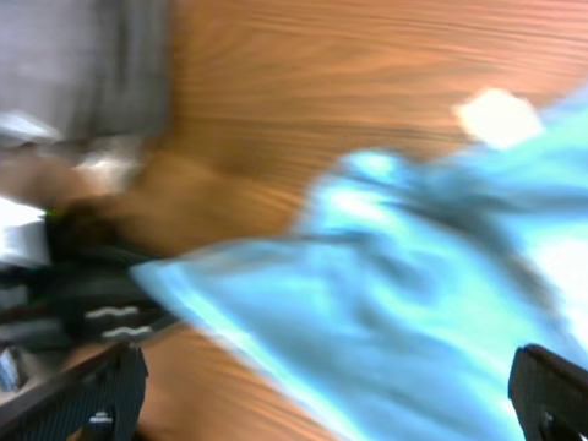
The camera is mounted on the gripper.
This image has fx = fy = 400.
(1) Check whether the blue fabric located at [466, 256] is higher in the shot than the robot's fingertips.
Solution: Yes.
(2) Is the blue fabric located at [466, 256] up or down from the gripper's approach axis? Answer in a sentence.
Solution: For pointing at the blue fabric located at [466, 256], the required vertical shift in the tool frame is down.
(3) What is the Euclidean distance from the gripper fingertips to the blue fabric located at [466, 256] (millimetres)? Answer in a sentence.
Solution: The distance separating the blue fabric located at [466, 256] from the fingertips is 179 mm.
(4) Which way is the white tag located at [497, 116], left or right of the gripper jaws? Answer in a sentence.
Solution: Horizontally, the white tag located at [497, 116] is offset from the gripper to the right.
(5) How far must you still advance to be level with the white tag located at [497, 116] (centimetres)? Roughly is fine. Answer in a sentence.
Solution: Moving straight along its axis, the tool tip reaches the level of the white tag located at [497, 116] after 16 cm.
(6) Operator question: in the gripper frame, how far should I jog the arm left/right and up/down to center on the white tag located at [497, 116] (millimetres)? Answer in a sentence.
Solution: The alignment correction needed for the white tag located at [497, 116] in the tool frame is 99 mm to the right and 29 mm up.
